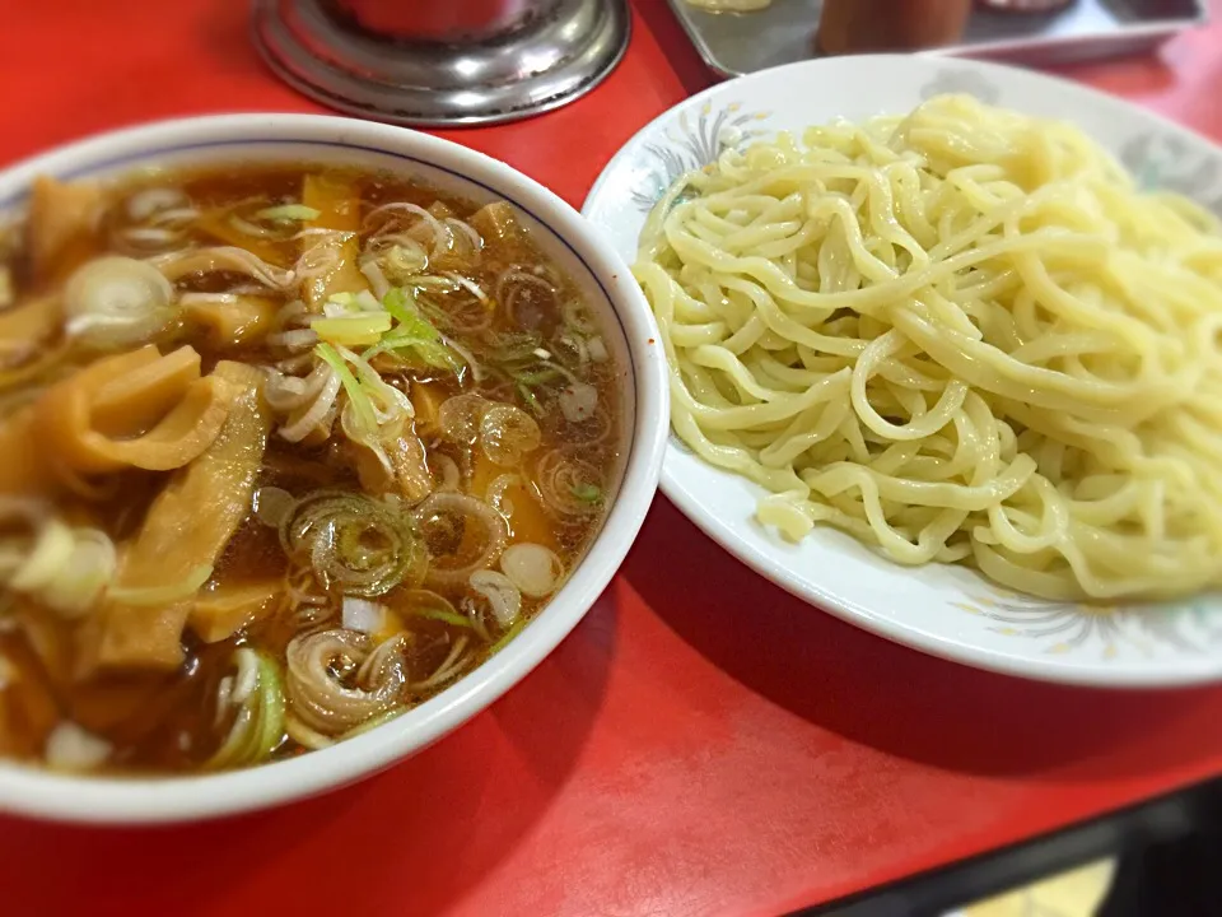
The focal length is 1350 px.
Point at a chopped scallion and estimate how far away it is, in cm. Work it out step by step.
Pixel: (350, 389)
Endpoints: (323, 344), (376, 433)
Apparent size = sqrt((376 - 323)^2 + (433 - 344)^2) = 104 px
True size: about 3.0 cm
Distance = focal length * true size / apparent size = 1350 * 3.0 / 104 = 38.9 cm
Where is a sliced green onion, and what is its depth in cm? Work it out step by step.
Pixel: (253, 717)
Endpoints: (241, 766), (269, 657)
Apparent size = sqrt((269 - 241)^2 + (766 - 657)^2) = 113 px
True size: about 2.7 cm
Distance = focal length * true size / apparent size = 1350 * 2.7 / 113 = 32.3 cm
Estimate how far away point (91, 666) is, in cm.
32.9
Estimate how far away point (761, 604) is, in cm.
46.5
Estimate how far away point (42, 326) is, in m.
0.379
